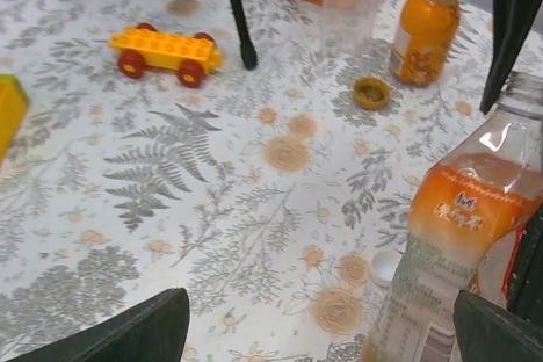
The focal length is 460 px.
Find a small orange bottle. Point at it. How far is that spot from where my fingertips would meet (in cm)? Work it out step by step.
Where the fingertips would meet: at (322, 301), depth ≈ 14.9 cm
Small orange bottle: at (429, 19), depth ≈ 45.9 cm
Ahead = object depth - fingertip depth = 45.9 - 14.9 = 31.0 cm
Right of the fingertips ≈ 10.7 cm
Down from the fingertips ≈ -24.9 cm
Total distance = sqrt(ahead^2 + right^2 + down^2) = sqrt(31.0^2 + 10.7^2 + (-24.9)^2) = 41.2 cm
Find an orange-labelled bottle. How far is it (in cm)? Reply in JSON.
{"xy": [483, 190], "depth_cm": 20.5}
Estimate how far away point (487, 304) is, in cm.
12.8
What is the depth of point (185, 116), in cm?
46.7
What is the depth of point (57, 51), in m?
0.497
